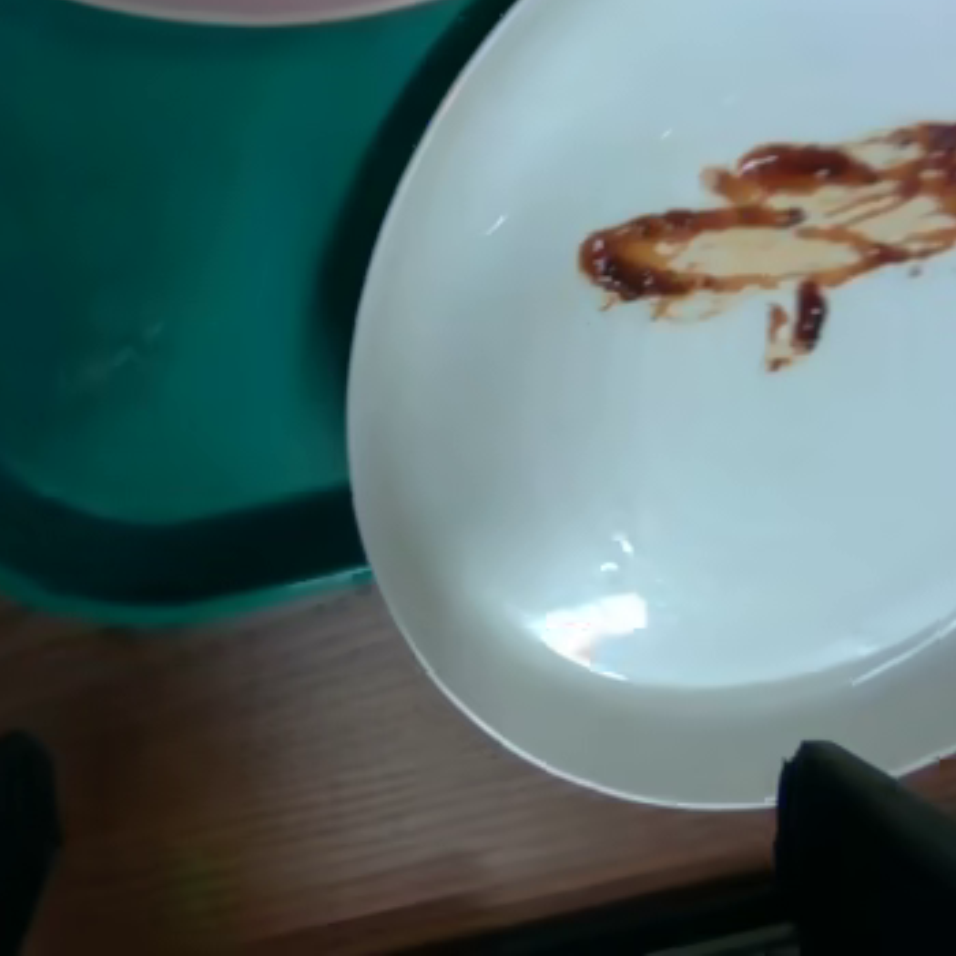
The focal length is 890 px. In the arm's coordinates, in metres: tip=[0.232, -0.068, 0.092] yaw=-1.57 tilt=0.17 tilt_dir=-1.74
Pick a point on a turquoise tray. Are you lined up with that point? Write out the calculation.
Turquoise tray: pixel (53, 192)
Where the gripper would land: (345, 463)
Offset right in the image ~ -0.046 m
Offset up in the image ~ 0.045 m
Image right, in the arm's axes = (cos(yaw), sin(yaw)) = (cos(-1.57), sin(-1.57)) = (0.001, -1.000)
Image up, in the arm's axes = (-sin(yaw), cos(yaw)) = (1.000, 0.001)
Move = offset right * image right + offset up * image up = -0.046 * (0.001, -1.000) + 0.045 * (1.000, 0.001) = (0.045, 0.046) m
New position = tip + move = (0.232, -0.068) + (0.045, 0.046) = (0.277, -0.022) m
Distance to move = sqrt(0.045**2 + 0.046**2) = 0.064 m
Lined up (within 0.02 m)? 0.064 >= 0.02, so no
